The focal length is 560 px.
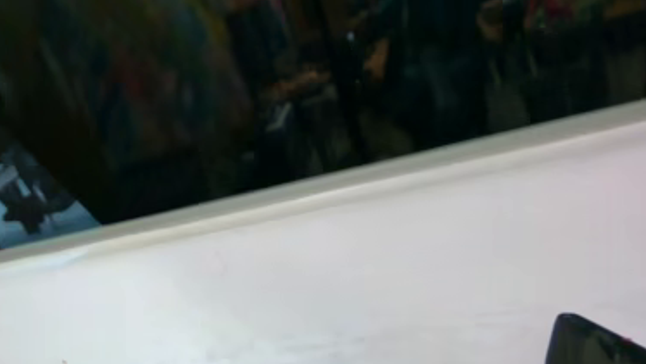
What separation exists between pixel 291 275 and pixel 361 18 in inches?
13.84

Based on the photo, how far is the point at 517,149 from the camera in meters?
0.67

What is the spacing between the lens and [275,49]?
2.380 ft

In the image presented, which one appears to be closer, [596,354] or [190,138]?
[596,354]

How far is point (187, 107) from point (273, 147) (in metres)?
0.13

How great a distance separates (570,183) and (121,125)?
58.6 cm

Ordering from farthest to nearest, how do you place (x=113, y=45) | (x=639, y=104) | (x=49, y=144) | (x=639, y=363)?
(x=49, y=144) > (x=113, y=45) > (x=639, y=104) > (x=639, y=363)

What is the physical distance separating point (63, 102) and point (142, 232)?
0.736ft

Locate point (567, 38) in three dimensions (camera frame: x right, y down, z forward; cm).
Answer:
(28.0, -16.7, 68.5)

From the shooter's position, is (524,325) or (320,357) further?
(320,357)

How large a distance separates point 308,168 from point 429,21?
0.24 meters

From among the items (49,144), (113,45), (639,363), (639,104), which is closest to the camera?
(639,363)

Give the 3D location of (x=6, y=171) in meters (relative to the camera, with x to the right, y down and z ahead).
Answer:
(-0.503, -0.016, 0.832)

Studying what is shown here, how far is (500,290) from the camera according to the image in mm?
745

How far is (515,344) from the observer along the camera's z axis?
77.7 cm

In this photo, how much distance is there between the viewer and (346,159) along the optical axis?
76.3 cm

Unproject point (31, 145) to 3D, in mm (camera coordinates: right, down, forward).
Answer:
(-447, -56, 810)

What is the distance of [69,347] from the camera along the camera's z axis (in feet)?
2.93

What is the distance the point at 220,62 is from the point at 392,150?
25.7cm

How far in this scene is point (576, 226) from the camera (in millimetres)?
696

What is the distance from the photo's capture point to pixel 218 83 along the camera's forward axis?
74.8 cm

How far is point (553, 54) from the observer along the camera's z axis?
27.24 inches

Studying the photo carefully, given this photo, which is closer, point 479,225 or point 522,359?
point 479,225
